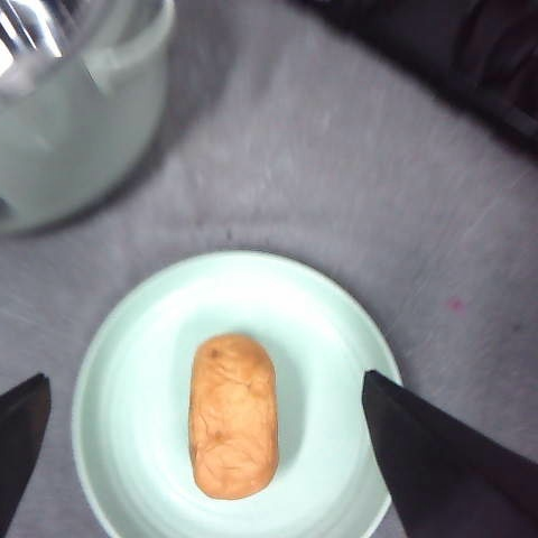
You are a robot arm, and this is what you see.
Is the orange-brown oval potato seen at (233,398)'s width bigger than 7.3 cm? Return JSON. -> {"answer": false}
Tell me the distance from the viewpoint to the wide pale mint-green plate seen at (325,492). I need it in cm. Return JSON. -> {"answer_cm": 29.9}
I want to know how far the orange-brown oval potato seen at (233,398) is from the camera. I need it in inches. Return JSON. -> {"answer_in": 11.0}
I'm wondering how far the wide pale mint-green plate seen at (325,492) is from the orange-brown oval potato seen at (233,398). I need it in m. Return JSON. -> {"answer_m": 0.083}
